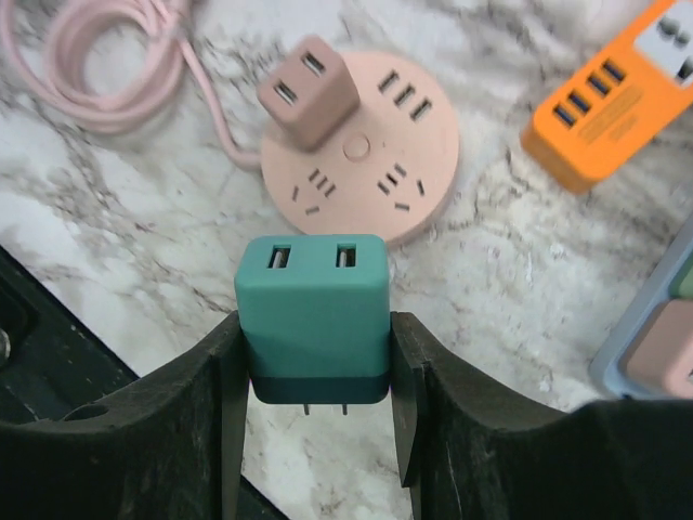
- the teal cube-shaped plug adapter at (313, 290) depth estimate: 4.6 inches
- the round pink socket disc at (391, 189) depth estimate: 9.7 inches
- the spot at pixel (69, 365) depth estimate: 12.1 inches
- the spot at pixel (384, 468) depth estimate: 10.4 inches
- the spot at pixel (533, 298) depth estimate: 10.1 inches
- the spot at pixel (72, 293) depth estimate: 12.2 inches
